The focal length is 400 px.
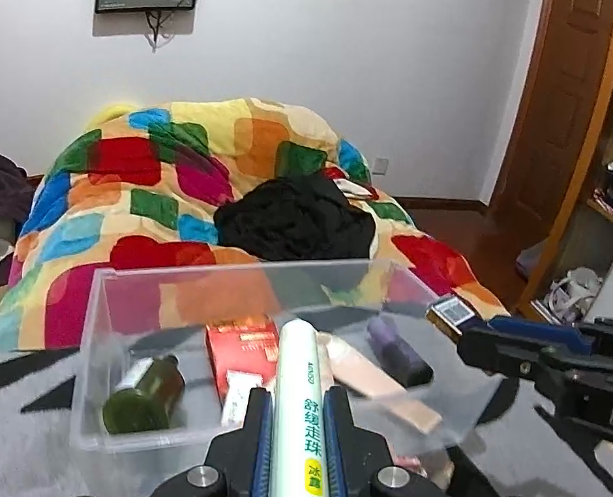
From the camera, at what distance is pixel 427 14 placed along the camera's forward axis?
5.705 ft

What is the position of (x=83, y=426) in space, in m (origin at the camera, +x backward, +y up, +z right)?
(-0.144, -0.076, -0.099)

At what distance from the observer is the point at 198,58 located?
152.7cm

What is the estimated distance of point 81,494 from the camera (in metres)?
0.174

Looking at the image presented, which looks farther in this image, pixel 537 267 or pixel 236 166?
pixel 537 267

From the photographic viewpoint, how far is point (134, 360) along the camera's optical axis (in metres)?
0.291

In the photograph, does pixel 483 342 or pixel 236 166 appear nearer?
pixel 483 342

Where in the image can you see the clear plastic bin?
(90, 374)

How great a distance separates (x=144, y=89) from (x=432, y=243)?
1348mm

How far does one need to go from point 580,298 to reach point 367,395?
1.459 meters

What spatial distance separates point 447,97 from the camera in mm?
2059

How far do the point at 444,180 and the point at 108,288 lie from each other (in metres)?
2.398

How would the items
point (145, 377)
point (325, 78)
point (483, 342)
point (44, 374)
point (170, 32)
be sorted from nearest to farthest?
point (483, 342) < point (145, 377) < point (44, 374) < point (170, 32) < point (325, 78)

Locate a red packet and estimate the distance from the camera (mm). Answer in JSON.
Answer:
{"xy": [240, 344], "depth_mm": 291}

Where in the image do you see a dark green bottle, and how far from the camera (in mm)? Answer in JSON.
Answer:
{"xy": [143, 400], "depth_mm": 193}

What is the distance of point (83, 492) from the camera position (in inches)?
6.87

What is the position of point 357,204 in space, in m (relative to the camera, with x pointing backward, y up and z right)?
(-0.901, 0.100, 0.114)

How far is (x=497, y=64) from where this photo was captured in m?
2.027

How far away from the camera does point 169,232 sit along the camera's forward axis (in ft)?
2.284

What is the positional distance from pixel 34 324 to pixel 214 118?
2.126ft

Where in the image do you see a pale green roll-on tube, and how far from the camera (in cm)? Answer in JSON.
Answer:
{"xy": [303, 445], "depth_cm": 9.3}
